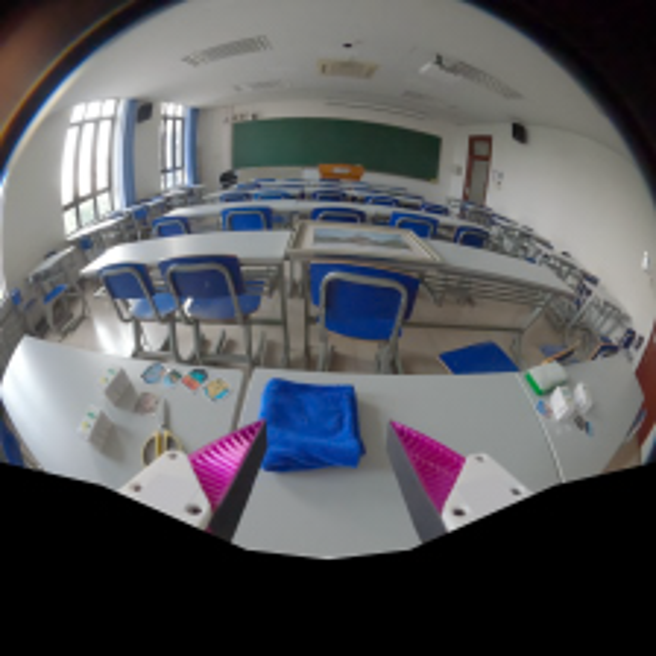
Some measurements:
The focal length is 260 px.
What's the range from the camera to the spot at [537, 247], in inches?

95

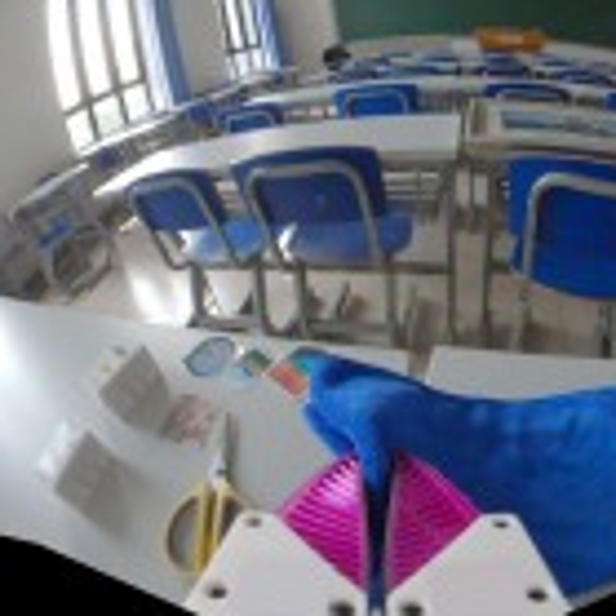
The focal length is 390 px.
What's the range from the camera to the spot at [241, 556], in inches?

3

